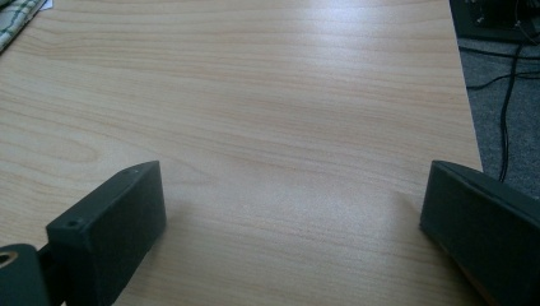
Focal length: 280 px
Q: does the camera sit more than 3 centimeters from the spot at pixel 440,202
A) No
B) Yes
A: B
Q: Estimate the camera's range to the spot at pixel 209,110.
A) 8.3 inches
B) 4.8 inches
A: B
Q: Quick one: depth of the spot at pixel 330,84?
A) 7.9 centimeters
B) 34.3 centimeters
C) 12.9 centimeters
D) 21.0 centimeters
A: C
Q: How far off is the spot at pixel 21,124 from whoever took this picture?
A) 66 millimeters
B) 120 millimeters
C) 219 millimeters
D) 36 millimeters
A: B
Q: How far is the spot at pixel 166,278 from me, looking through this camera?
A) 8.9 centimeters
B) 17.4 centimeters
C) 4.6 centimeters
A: A
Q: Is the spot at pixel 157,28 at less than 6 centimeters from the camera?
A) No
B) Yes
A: A
